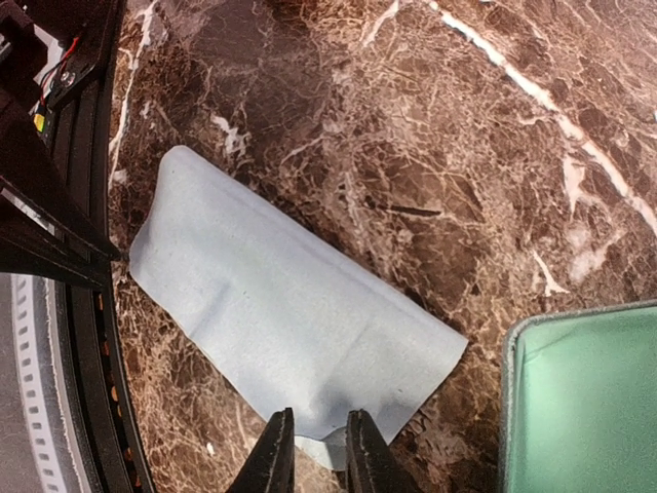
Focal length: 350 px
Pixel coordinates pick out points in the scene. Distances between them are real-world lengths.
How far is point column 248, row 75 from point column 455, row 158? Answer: 104 millimeters
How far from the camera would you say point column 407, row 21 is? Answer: 132 millimeters
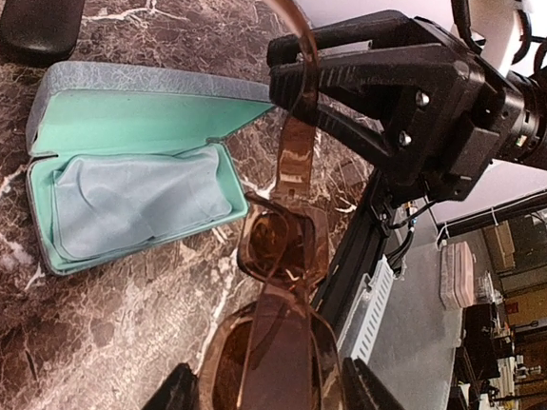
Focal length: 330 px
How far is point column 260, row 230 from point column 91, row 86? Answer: 95 millimeters
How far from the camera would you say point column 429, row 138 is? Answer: 128 millimeters
